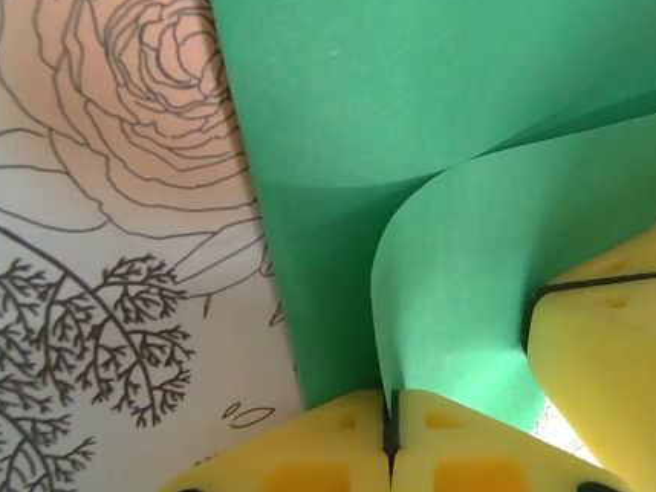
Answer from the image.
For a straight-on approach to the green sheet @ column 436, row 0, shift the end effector 6 mm right and 61 mm up.
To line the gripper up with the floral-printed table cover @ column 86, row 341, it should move 36 mm left and 27 mm up.
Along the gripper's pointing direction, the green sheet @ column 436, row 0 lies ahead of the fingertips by 12 mm.
